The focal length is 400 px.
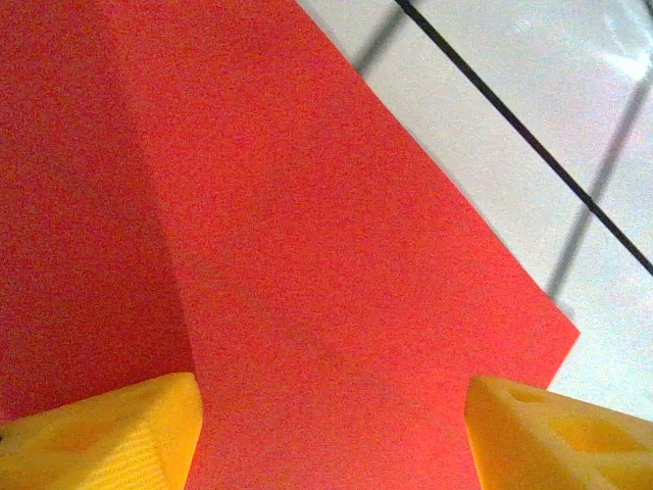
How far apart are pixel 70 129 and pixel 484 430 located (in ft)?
0.36

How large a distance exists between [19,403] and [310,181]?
0.08m

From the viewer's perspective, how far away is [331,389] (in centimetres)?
10.8

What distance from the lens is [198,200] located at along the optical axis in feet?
0.32

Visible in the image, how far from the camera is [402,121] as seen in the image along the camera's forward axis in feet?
0.40

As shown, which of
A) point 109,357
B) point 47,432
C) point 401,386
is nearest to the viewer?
point 47,432

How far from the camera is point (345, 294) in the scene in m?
0.11

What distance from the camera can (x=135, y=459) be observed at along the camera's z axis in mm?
64

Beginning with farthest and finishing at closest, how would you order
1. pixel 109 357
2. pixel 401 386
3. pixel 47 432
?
pixel 401 386 > pixel 109 357 > pixel 47 432

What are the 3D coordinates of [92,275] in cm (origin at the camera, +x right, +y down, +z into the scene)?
(-5.1, 0.6, 8.8)

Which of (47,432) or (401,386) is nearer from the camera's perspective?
(47,432)

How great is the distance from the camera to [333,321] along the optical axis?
0.359 feet

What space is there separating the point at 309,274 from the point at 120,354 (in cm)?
4.8

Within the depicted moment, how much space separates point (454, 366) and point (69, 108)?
12.3 centimetres

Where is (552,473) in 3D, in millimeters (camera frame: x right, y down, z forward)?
(34, 34, 60)

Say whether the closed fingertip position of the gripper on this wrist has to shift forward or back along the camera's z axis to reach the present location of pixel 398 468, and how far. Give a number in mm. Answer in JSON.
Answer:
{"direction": "forward", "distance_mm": 21}

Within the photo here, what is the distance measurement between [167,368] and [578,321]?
0.14 metres

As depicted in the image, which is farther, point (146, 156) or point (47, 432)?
point (146, 156)

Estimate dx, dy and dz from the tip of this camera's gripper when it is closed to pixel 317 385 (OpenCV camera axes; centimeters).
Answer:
(-0.3, 0.2, 1.3)

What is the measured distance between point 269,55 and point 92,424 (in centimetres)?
9.3

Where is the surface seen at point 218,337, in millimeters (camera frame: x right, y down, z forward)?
(-26, 22, 98)

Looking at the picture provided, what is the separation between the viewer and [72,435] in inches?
2.72

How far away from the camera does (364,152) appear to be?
115mm

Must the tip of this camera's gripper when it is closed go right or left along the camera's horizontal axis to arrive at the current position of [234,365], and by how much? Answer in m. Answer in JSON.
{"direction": "left", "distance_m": 0.024}

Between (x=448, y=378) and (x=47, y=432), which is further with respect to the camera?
(x=448, y=378)

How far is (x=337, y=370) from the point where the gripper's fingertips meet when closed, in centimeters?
1.5

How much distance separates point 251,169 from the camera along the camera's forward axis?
10.3 cm
